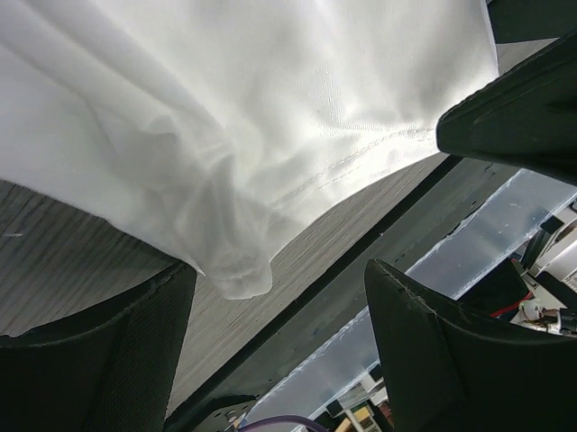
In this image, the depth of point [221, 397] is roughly 29.9 cm.
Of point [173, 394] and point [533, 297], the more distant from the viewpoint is point [533, 297].
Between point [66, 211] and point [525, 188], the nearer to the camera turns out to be point [66, 211].
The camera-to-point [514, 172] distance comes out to 30.9 cm.
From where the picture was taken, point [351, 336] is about 39.5 cm away.
